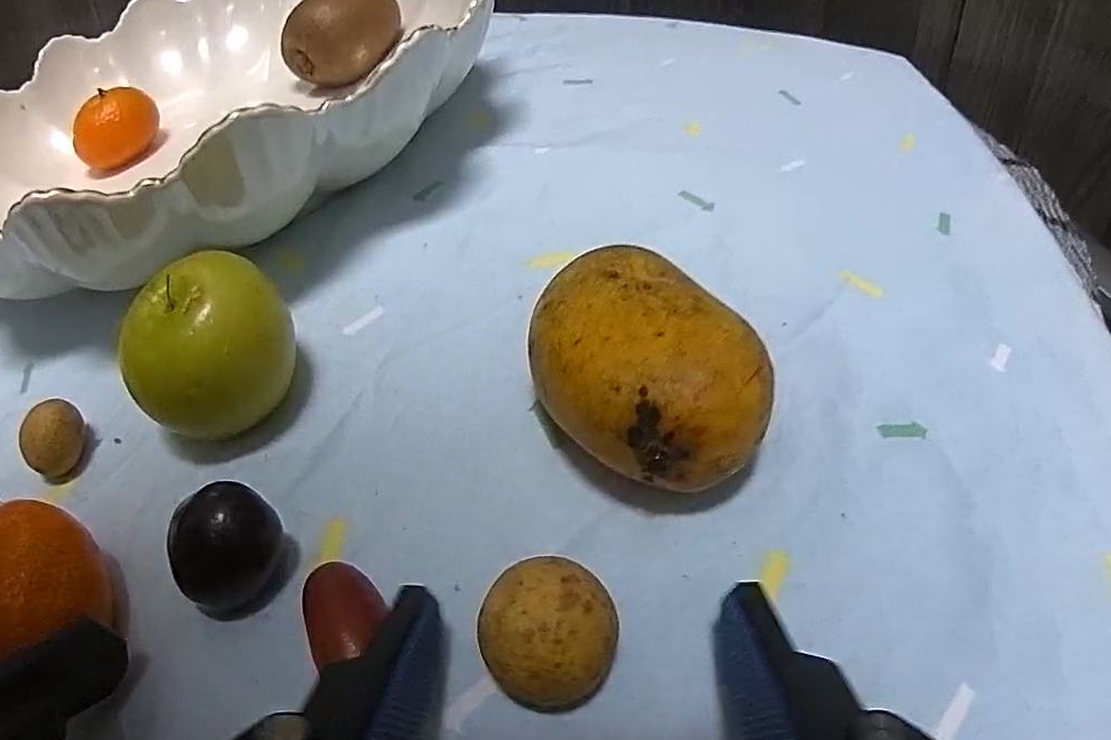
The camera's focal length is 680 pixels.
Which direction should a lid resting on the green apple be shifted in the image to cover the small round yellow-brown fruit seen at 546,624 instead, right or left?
Right.
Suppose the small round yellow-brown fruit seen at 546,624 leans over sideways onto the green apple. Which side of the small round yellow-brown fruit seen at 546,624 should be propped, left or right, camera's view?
Left.
